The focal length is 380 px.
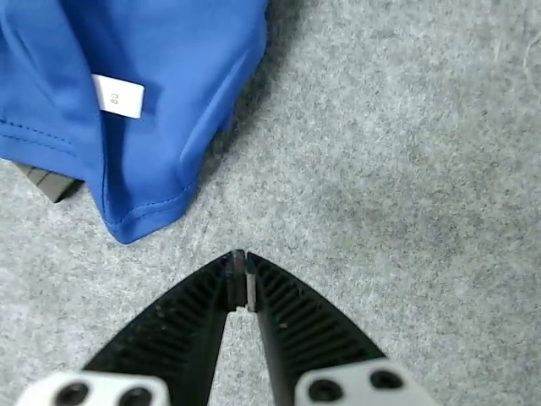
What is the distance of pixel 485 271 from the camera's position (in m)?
0.193

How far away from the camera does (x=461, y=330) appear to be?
0.197 meters

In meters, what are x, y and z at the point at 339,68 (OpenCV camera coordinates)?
(0.038, -0.062, 0.184)

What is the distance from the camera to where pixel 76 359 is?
0.207 metres

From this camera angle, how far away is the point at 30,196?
197 mm

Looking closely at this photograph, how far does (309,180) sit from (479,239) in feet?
0.292

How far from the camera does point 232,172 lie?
7.53 inches

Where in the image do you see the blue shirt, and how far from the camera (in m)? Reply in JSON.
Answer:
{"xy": [128, 94], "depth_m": 0.147}

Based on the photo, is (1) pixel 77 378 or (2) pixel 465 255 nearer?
(1) pixel 77 378

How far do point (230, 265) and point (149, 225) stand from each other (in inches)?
3.19

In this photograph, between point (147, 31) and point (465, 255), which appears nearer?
point (147, 31)

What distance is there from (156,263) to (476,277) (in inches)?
6.37

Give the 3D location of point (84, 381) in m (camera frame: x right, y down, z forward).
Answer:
(-0.034, 0.035, 0.074)

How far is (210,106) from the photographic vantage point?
15.5 centimetres

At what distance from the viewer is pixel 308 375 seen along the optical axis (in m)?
0.075

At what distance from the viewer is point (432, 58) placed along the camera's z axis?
0.596 feet

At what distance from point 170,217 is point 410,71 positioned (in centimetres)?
13.5
